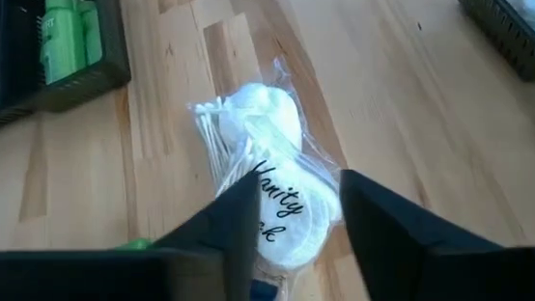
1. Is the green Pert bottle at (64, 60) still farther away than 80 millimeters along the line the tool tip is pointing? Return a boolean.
True
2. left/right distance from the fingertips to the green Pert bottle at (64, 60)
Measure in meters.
left 0.20
